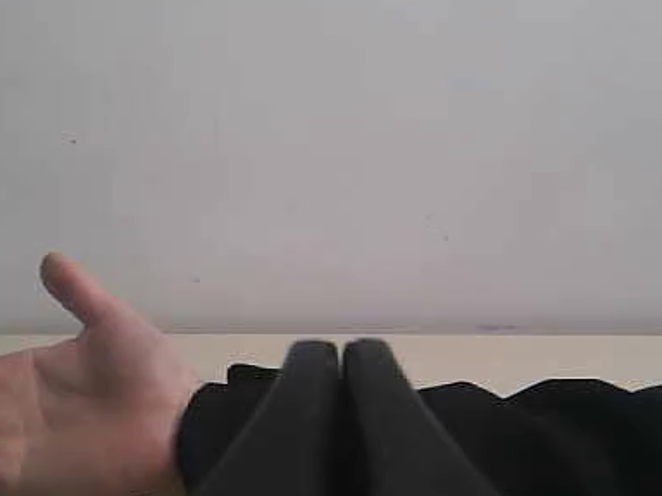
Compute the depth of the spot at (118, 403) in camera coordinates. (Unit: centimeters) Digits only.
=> 36.9
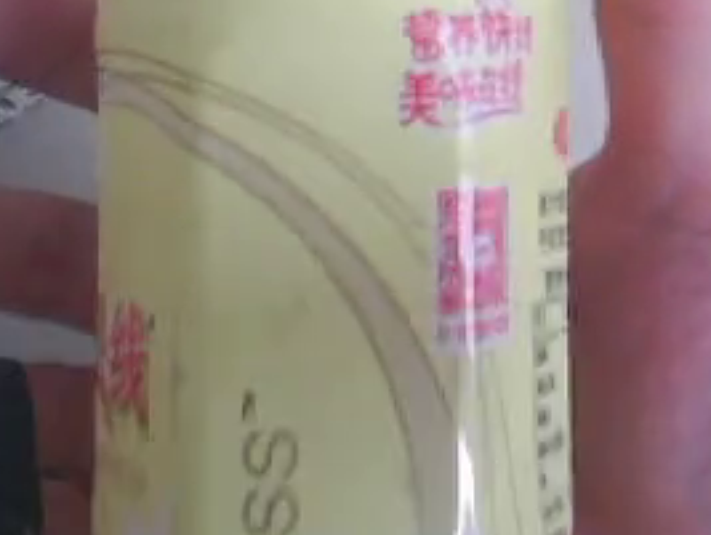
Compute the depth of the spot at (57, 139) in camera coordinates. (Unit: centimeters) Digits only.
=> 31.1
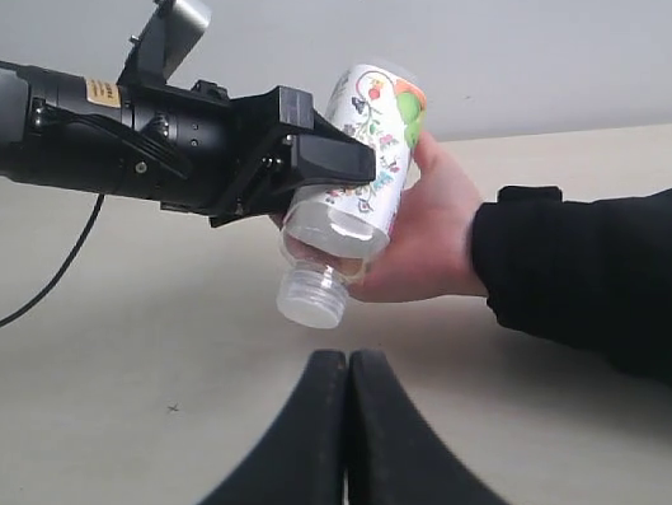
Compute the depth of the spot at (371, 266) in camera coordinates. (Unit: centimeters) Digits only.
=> 38.1
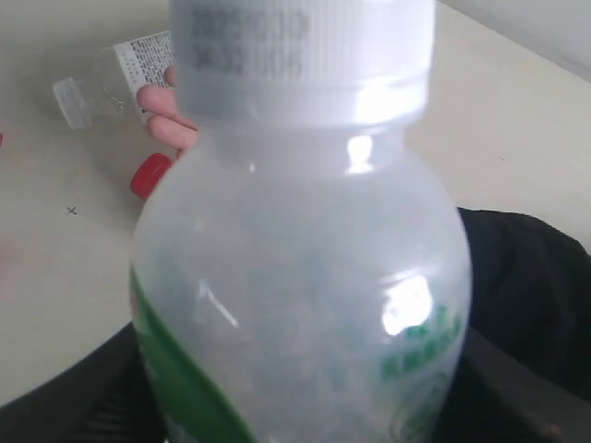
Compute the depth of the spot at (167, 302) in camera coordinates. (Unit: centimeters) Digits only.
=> 7.3
